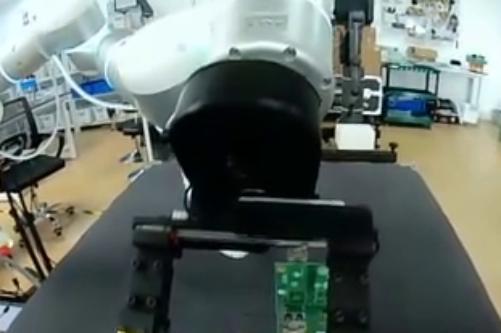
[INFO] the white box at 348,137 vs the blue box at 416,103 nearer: the white box
